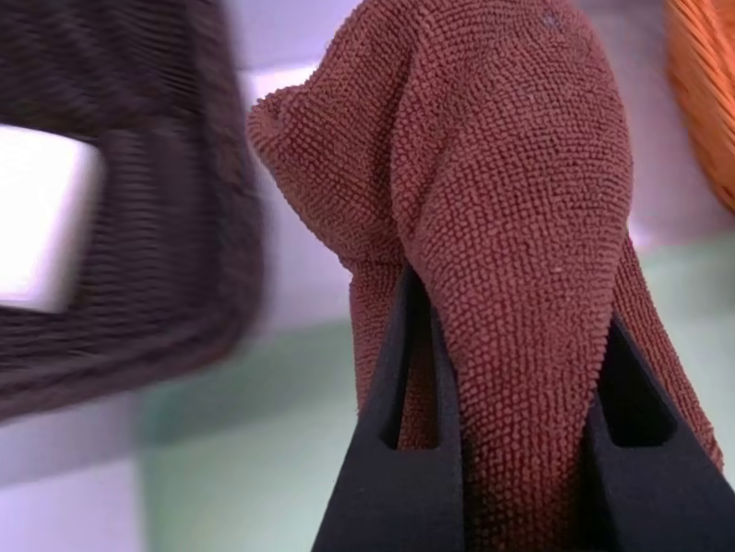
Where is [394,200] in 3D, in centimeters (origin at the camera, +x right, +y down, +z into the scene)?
(0.5, -1.3, 10.3)

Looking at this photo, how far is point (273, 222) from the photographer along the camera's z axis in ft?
1.16

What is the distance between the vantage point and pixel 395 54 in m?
0.10

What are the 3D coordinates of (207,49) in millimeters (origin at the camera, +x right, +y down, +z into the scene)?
(-65, -94, 258)

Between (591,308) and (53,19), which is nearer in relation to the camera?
(591,308)

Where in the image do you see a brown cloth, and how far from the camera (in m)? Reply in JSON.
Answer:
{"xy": [490, 190], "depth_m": 0.086}

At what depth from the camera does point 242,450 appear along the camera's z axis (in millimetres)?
308

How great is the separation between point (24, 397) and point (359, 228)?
0.565 ft

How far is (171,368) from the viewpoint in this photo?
228 mm

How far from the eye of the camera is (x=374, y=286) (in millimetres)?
129

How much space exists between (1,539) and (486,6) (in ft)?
1.10

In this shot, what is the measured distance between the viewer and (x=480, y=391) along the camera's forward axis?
0.269 feet

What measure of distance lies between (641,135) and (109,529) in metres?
0.36

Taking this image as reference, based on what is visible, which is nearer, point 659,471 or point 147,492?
point 659,471

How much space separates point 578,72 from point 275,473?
25.9cm

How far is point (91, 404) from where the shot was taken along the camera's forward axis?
327 mm

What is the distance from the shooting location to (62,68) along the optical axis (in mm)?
320

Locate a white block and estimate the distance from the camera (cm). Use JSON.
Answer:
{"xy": [0, 213], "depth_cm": 30.8}

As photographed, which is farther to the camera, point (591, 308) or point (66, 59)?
point (66, 59)
